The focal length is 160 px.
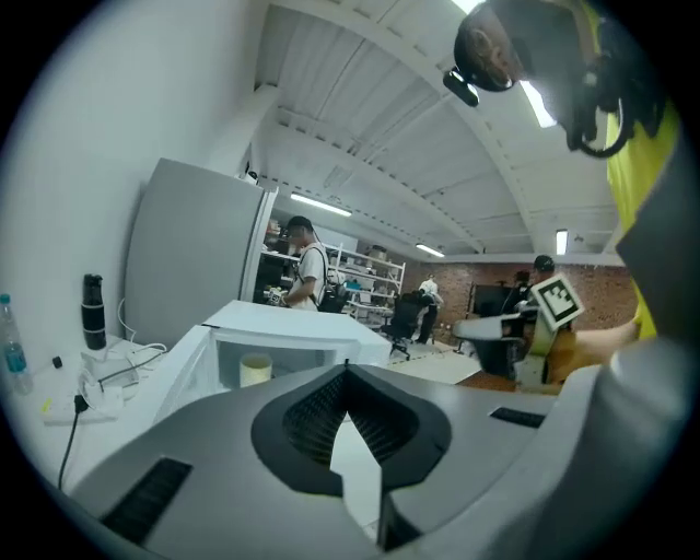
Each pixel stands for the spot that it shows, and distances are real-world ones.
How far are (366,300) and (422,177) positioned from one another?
2742mm

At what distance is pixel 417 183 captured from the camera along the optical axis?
2383mm

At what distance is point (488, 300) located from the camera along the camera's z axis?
314.3cm

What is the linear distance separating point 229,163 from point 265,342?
1.425 meters

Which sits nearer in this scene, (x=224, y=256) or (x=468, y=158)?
(x=224, y=256)

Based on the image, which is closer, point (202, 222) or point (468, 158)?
point (202, 222)

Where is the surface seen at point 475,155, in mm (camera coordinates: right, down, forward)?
(1530, -1529, 1470)

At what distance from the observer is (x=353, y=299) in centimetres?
378.6

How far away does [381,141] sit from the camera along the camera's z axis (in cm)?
171.4

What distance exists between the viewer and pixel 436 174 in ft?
6.716

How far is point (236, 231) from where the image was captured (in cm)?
58.6

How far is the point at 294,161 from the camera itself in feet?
7.616

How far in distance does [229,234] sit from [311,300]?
31.24 inches

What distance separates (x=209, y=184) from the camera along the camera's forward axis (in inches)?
19.20

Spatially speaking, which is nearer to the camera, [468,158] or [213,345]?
[213,345]

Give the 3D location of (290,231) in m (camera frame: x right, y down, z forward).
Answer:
(-0.507, -0.400, 1.303)

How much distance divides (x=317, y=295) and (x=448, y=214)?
3274mm
